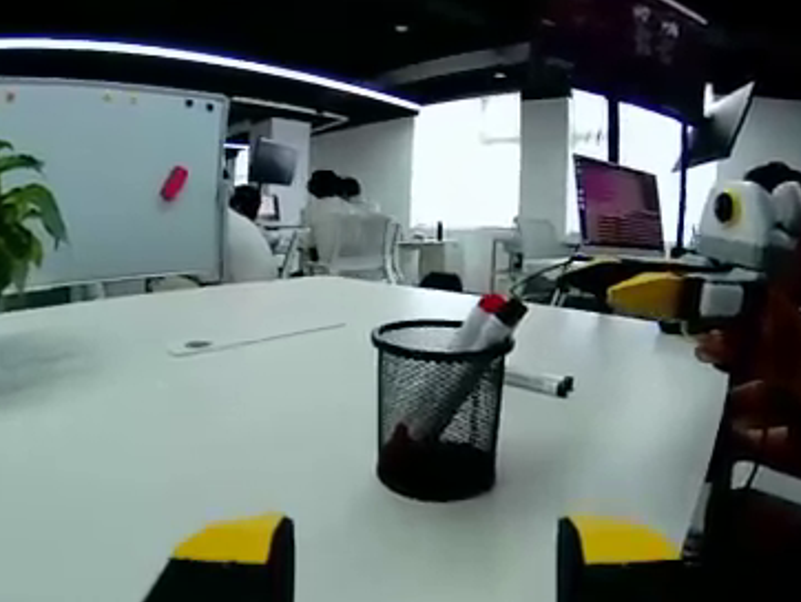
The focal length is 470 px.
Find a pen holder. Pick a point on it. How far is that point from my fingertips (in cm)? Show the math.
Where the fingertips would meet: at (404, 499), depth ≈ 12.4 cm
Pen holder: at (439, 395), depth ≈ 26.1 cm
Ahead = object depth - fingertip depth = 26.1 - 12.4 = 13.7 cm
Right of the fingertips ≈ 1.7 cm
Down from the fingertips ≈ -0.8 cm
Total distance = sqrt(ahead^2 + right^2 + down^2) = sqrt(13.7^2 + 1.7^2 + (-0.8)^2) = 13.8 cm
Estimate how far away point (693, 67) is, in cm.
101.9
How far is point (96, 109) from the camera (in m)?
1.023
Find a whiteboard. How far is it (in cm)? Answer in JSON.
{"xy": [109, 140], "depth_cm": 108.2}
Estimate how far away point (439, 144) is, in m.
5.730
